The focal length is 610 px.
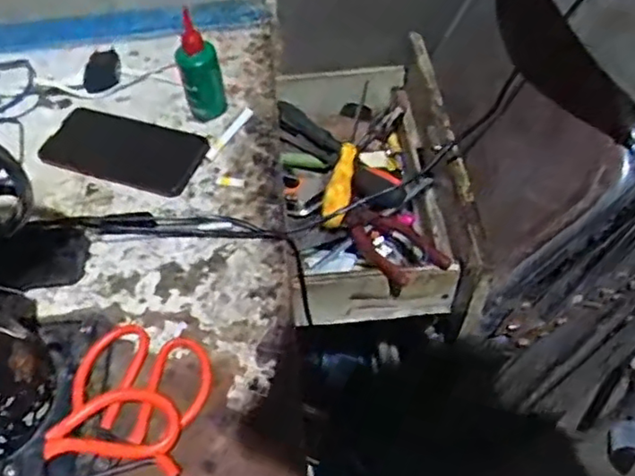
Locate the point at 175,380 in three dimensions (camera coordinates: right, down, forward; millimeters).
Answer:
(-111, 111, 477)

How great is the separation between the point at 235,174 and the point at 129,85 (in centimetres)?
18.3

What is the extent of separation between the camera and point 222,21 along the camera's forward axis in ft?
2.392

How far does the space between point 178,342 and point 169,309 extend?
36mm

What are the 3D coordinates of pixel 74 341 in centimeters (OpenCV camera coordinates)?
(-20.1, 8.5, 50.7)

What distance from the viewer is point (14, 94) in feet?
2.224

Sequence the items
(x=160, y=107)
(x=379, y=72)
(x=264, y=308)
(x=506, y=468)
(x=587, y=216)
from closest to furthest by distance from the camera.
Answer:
(x=264, y=308) → (x=587, y=216) → (x=160, y=107) → (x=379, y=72) → (x=506, y=468)

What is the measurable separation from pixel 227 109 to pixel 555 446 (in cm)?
87.0

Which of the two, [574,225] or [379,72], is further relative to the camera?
[379,72]

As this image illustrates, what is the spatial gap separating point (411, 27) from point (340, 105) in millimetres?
479

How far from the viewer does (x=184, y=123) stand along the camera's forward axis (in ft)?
2.124

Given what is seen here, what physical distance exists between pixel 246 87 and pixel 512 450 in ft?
2.667

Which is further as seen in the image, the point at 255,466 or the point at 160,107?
the point at 160,107

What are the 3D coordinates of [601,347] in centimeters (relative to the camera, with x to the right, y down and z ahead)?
(41.9, 16.2, 90.5)

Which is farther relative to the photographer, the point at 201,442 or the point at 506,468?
the point at 506,468

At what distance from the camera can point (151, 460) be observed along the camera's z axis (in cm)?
43.0

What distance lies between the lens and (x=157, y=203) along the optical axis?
0.588 metres

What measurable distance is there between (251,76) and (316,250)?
0.210 metres

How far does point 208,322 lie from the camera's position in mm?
506

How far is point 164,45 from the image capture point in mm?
717

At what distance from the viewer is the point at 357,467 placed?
3.559 feet

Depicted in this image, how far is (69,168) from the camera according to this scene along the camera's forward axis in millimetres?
617

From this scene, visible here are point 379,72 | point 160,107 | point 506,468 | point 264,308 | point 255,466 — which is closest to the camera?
point 255,466
